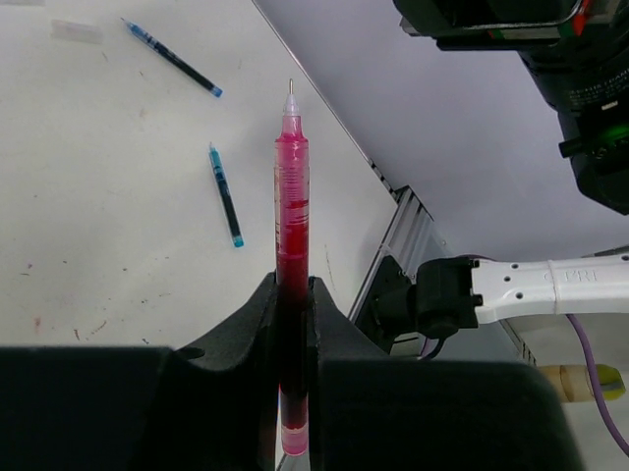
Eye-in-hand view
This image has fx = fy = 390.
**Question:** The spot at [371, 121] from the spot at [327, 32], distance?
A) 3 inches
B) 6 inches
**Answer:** B

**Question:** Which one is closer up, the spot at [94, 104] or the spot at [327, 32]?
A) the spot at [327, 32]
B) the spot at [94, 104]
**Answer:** B

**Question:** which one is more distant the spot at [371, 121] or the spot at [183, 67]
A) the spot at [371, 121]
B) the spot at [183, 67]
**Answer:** A

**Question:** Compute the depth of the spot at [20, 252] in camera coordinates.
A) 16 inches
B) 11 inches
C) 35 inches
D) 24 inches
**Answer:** B

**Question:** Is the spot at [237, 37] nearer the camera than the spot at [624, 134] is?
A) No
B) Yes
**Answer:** A

